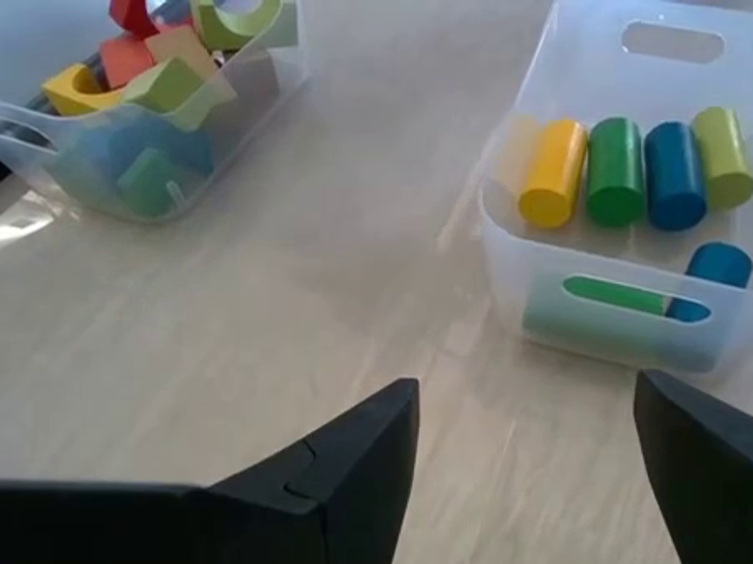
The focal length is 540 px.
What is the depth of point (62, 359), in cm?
26.6
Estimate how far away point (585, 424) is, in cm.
24.5
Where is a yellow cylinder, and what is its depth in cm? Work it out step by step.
Position in the image: (551, 182)
Edges: (530, 166), (578, 180)
Size in the image = √((578 - 530)² + (180 - 166)²) = 50 px
Physical size ≈ 2.7 cm
Distance from the camera = focal length × physical size / size in the image = 540 × 2.7 / 50 = 29.2 cm
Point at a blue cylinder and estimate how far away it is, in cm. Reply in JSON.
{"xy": [672, 151], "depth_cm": 29.8}
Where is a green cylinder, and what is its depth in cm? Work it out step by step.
Position in the image: (615, 149)
Edges: (588, 171), (643, 171)
Size in the image = 643 - 588 = 55 px
Physical size ≈ 2.9 cm
Distance from the camera = focal length × physical size / size in the image = 540 × 2.9 / 55 = 28.5 cm
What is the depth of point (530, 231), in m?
0.31
